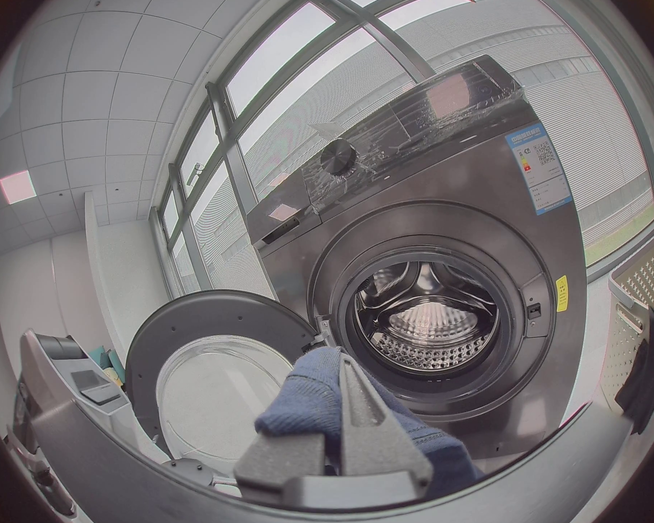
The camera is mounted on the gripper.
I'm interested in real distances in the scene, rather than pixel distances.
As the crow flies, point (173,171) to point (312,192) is 133.4 in.
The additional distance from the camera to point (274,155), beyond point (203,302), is 39.8 in.
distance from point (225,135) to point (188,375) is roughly 75.6 in
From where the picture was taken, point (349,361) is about 3.2 in away.
